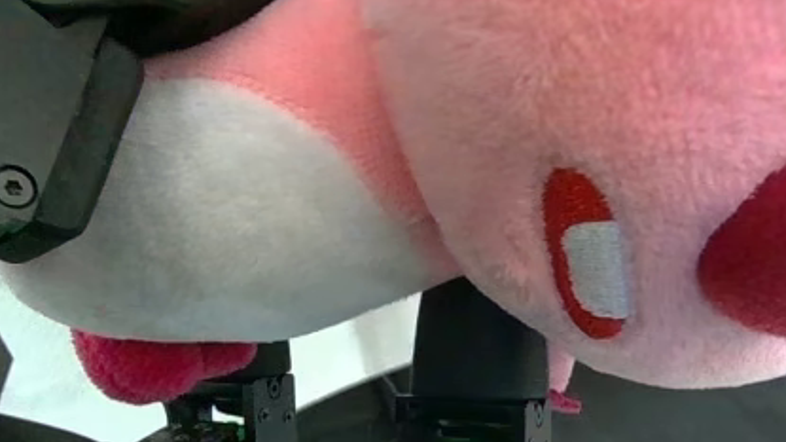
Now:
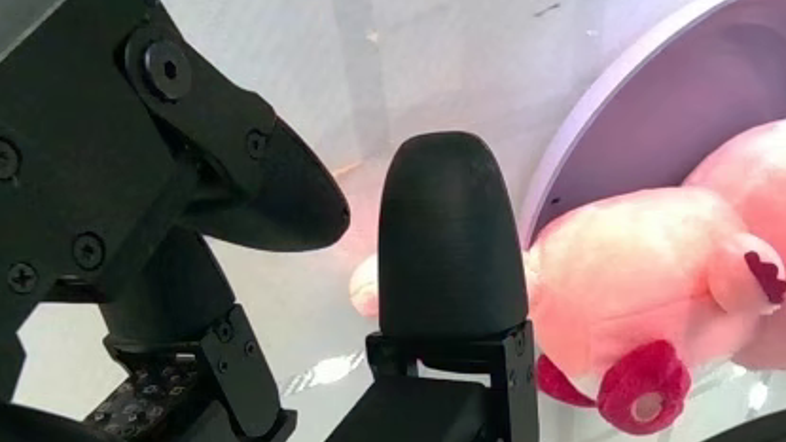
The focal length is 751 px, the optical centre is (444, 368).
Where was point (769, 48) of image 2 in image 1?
out of view
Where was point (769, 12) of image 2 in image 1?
out of view
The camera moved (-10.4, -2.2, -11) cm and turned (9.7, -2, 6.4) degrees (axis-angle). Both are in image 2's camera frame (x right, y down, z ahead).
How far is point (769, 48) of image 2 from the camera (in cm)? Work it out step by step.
In image 1: out of view, so can't triangulate
Estimated depth ≈ 30.5 cm
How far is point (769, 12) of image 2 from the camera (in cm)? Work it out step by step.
In image 1: out of view, so can't triangulate
Estimated depth ≈ 28.4 cm
